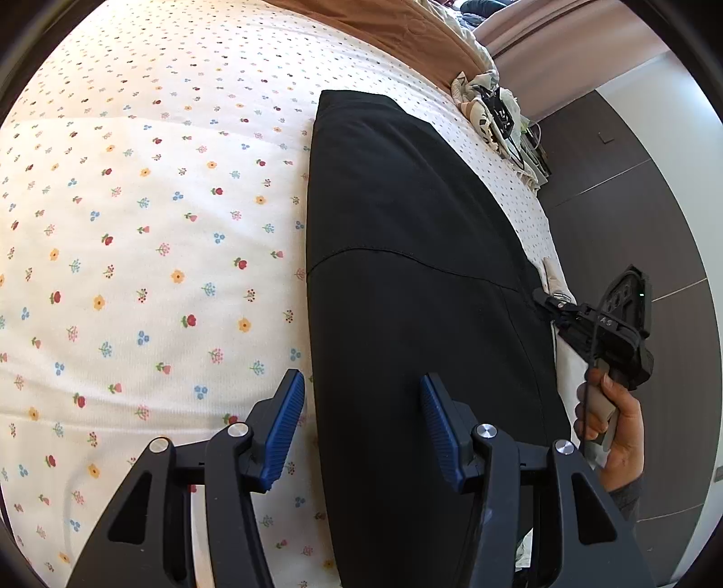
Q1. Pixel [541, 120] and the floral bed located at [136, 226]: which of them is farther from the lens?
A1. The farther one is pixel [541, 120].

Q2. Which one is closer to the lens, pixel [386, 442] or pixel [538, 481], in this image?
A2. I'd say pixel [538, 481].

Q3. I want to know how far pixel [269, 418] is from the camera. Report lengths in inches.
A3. 3 inches from the camera.

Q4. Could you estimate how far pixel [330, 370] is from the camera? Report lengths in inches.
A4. Approximately 5 inches.

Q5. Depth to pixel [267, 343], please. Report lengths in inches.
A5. 6 inches or so.

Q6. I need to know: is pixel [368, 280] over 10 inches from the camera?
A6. nope

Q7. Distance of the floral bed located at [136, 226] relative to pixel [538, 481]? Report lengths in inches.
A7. 9 inches

